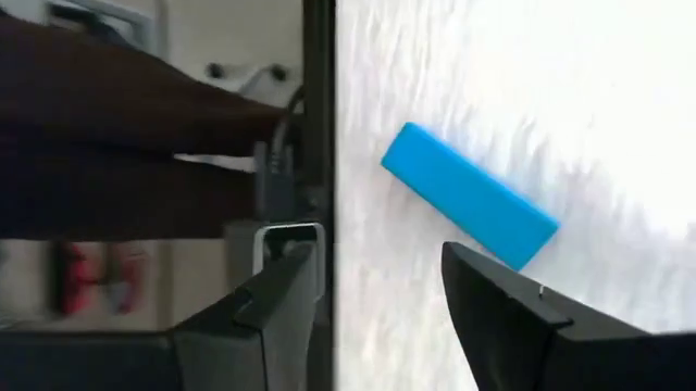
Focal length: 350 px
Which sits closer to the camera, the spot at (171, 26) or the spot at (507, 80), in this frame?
spot at (507, 80)
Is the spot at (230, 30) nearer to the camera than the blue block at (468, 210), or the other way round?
blue block at (468, 210)
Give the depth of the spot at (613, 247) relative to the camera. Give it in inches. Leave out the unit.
5.1
